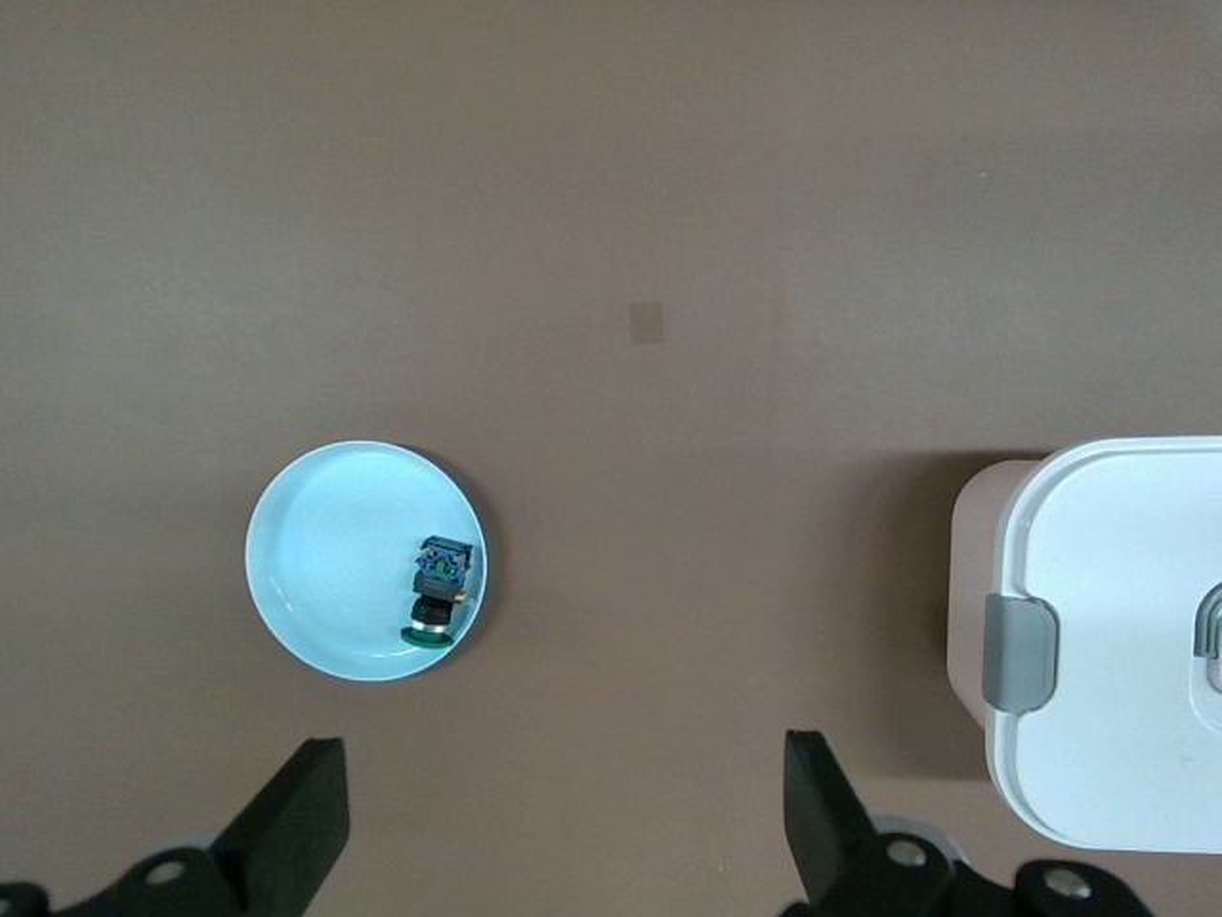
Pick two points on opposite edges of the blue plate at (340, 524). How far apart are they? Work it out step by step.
Real size ~ 18.4 cm
Edges: (366, 442), (366, 681)
Apparent size = 681 - 442 = 239 px
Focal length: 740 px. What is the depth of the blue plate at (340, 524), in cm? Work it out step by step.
Distance = focal length * real size / apparent size = 740 * 18.4 / 239 = 57.0 cm
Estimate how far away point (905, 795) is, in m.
0.57
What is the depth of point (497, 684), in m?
0.58
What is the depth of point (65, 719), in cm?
59.5
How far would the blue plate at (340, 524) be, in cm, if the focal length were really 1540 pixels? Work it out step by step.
Distance = focal length * real size / apparent size = 1540 * 18.4 / 239 = 118.6 cm
